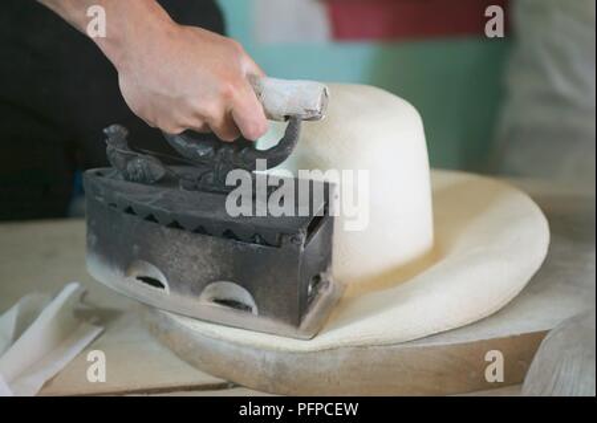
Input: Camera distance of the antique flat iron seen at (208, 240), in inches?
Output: about 36.5 in
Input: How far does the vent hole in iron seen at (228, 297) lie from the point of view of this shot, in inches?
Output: about 37.2 in
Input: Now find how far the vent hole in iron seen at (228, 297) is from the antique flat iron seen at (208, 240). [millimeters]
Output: about 47 mm
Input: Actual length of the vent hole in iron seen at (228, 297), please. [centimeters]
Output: about 4.0 cm
